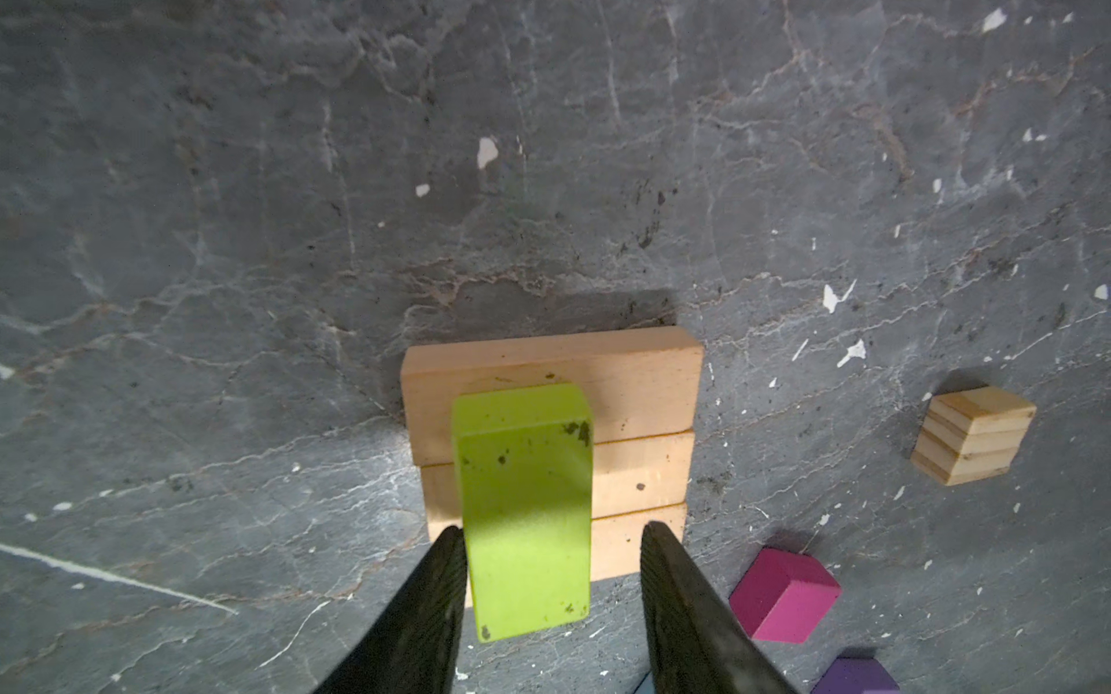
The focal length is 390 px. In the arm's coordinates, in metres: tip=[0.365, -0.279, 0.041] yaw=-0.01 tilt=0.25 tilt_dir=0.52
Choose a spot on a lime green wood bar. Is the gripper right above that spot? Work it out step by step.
Lime green wood bar: at (522, 444)
Where the gripper would land: (551, 553)
Error right in the image: about -0.006 m
Error up in the image: about 0.031 m
Image right, in the arm's axes = (cos(yaw), sin(yaw)) = (cos(-0.01), sin(-0.01)) = (1.000, -0.010)
Image up, in the arm's axes = (-sin(yaw), cos(yaw)) = (0.010, 1.000)
Move = error right * image right + error up * image up = -0.006 * (1.000, -0.010) + 0.031 * (0.010, 1.000) = (-0.006, 0.031) m
Target = tip + move = (0.365, -0.279) + (-0.006, 0.031) = (0.359, -0.248) m
Length of the move = sqrt((-0.006)^2 + 0.031^2) = 0.032 m
Lined up (within 0.02 m)? 0.032 >= 0.02, so no
